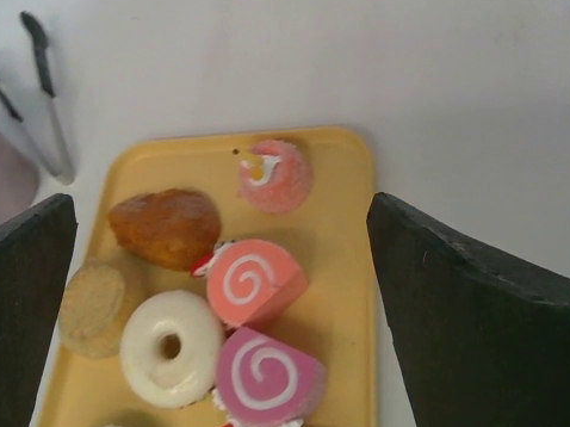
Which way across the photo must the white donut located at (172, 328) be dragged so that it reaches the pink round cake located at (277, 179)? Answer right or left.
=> right
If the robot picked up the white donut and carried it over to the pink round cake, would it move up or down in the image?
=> up
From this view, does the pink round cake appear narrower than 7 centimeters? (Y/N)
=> Y
